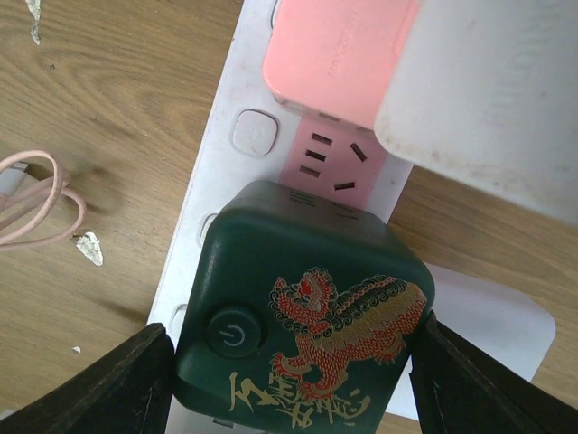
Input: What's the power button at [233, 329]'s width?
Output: Around 0.5 inches
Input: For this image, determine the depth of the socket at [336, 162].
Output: Around 5.1 inches
